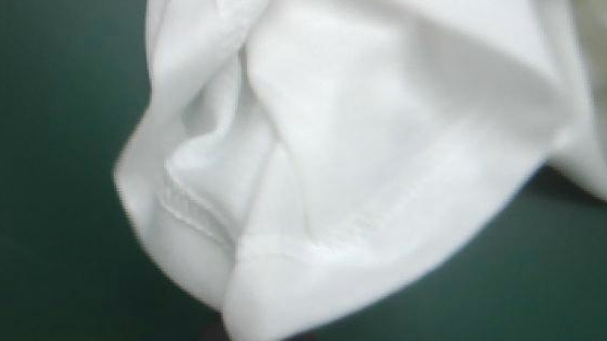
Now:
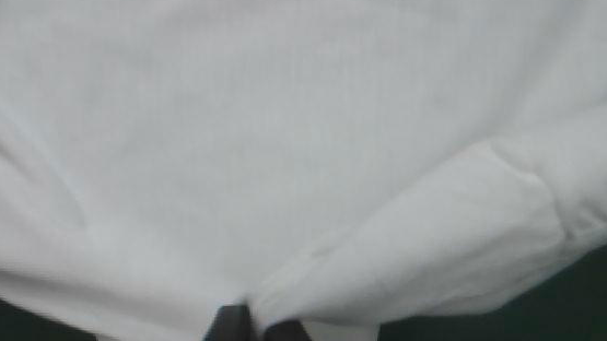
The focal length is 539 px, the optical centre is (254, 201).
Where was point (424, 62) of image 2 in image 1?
out of view
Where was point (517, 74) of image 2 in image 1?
out of view
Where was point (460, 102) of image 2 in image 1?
out of view
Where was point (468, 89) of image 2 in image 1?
out of view
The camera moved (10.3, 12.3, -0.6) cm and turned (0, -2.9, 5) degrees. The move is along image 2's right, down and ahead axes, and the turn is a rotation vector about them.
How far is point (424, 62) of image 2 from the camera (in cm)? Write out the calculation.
Same point in image 1: out of view, so can't triangulate
Depth ≈ 16.6 cm
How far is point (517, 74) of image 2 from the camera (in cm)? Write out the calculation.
Same point in image 1: out of view, so can't triangulate
Depth ≈ 16.2 cm
